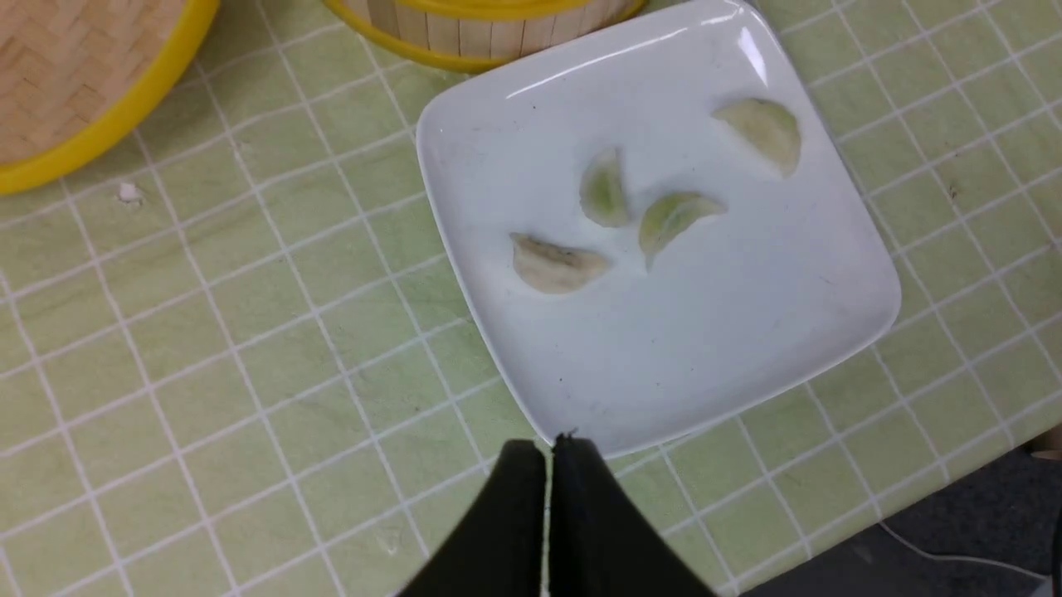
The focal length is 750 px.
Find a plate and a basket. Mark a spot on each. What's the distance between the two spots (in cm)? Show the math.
Plate: at (635, 357), depth ~ 42.8 cm
Basket: at (466, 36), depth ~ 42.0 cm
Gap in the image plane ~ 20.5 cm
Depth gap = 42.8 - 42.0 = 0.8 cm
Distance = sqrt(gap in the image plane**2 + depth gap**2) = sqrt(20.5**2 + 0.8**2) = 20.5 cm
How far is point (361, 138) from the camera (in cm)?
44.6
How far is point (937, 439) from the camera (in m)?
0.440
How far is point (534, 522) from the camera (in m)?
0.089
